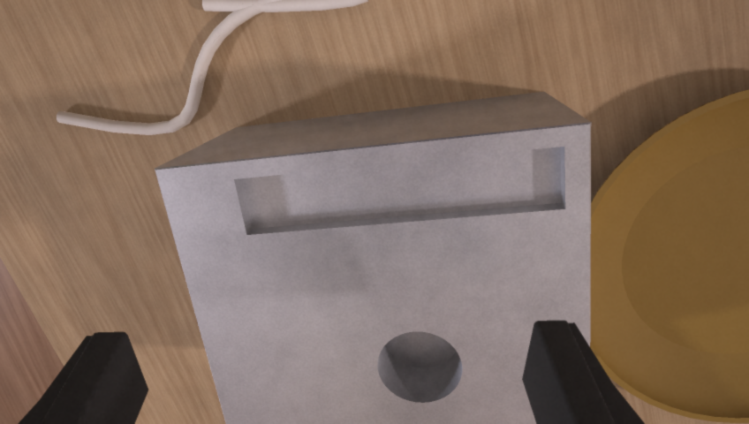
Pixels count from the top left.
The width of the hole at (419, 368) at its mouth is 3.2 cm.
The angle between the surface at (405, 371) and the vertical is 0 degrees.
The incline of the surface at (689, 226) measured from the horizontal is 0 degrees.
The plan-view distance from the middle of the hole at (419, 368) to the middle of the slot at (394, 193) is 7.0 cm.
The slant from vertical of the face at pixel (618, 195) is 63 degrees.
